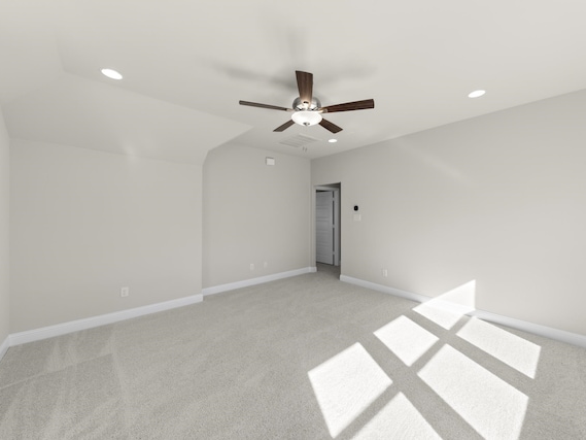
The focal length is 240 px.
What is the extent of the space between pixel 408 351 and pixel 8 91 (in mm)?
4331

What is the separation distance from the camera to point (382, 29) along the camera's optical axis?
1640mm

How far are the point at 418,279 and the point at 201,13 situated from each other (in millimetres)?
4045

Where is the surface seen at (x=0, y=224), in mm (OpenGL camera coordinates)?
(-2753, -39, -2442)

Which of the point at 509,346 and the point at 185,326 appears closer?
the point at 509,346

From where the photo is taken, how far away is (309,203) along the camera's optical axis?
5.69m

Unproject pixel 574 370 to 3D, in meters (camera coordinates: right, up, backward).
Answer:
(2.44, -1.30, -1.95)

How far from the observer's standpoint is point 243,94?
2.57 meters

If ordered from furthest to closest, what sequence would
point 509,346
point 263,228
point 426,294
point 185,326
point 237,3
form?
point 263,228, point 426,294, point 185,326, point 509,346, point 237,3

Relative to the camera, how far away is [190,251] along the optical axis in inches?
153

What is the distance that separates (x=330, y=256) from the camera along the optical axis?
6.57 metres

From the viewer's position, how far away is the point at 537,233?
2595 millimetres

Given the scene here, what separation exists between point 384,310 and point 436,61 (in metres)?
2.97

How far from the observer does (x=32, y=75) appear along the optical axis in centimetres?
216

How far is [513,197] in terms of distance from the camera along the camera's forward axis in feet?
9.05

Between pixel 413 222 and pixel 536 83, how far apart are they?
2.11 meters

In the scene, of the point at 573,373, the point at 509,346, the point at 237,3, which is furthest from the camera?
the point at 509,346

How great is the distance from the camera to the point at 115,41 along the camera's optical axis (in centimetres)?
184

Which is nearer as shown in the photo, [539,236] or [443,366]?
[443,366]

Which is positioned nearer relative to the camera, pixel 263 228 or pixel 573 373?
pixel 573 373

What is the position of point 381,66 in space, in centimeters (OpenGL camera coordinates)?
(78, 134, -205)

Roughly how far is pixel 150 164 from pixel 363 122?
3.03 meters

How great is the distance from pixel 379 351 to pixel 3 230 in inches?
153
